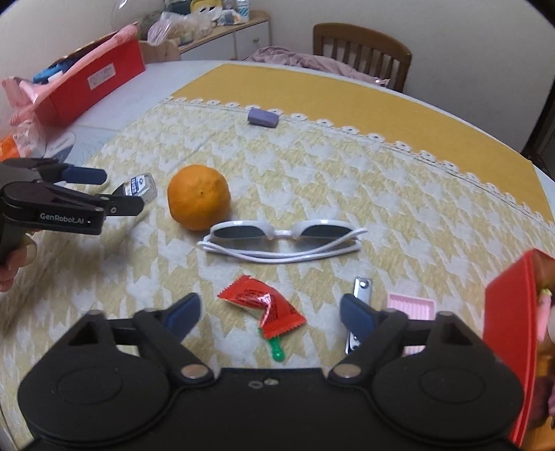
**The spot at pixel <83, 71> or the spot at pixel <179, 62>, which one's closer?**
The spot at pixel <83, 71>

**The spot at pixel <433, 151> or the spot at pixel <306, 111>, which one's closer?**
The spot at pixel <433, 151>

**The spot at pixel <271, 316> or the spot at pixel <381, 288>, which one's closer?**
The spot at pixel <271, 316>

